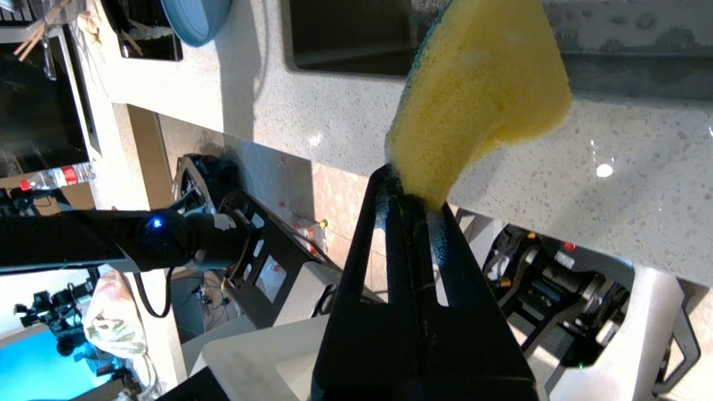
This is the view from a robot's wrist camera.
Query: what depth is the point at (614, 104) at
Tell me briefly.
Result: The point at (614, 104) sits 0.243 m from the camera.
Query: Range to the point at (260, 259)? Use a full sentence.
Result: The camera sees the point at (260, 259) at a depth of 0.642 m.
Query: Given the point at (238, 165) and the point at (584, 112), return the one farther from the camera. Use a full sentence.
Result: Of the point at (238, 165) and the point at (584, 112), the one farther from the camera is the point at (238, 165).
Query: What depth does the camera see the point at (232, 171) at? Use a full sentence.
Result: The camera sees the point at (232, 171) at a depth of 2.548 m.
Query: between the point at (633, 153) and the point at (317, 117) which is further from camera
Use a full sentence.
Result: In terms of distance to the camera, between the point at (633, 153) and the point at (317, 117) the larger belongs to the point at (317, 117).
